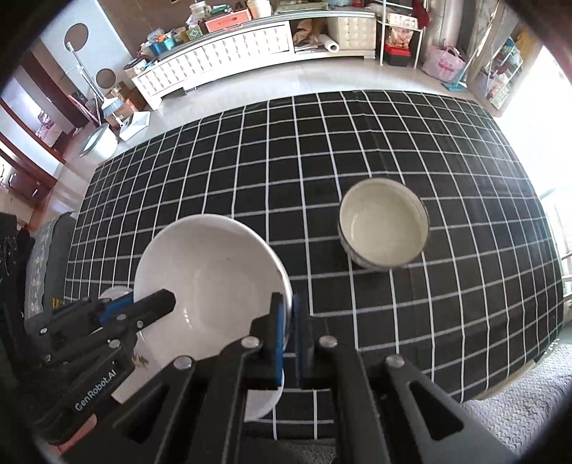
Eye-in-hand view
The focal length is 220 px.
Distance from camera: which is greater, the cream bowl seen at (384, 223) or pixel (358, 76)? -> pixel (358, 76)
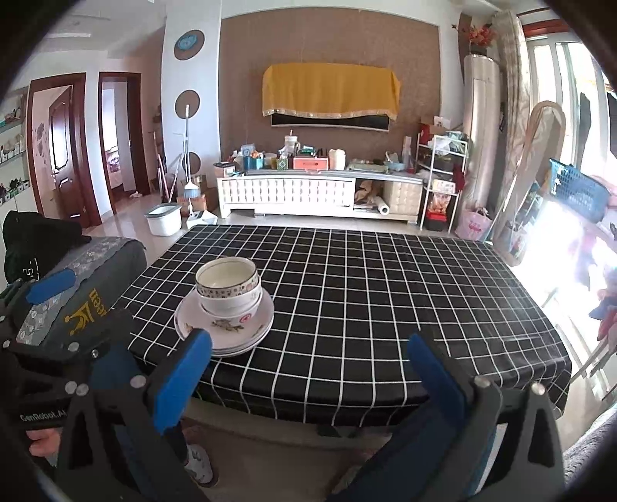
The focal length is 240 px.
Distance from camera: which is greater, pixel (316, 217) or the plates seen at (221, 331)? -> pixel (316, 217)
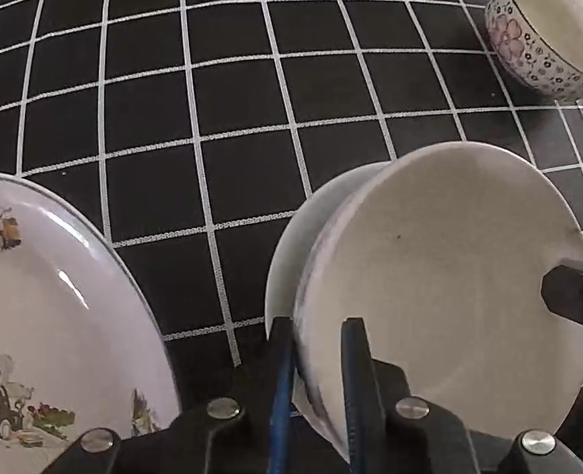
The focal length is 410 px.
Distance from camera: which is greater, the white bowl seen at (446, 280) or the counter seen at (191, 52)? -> the counter
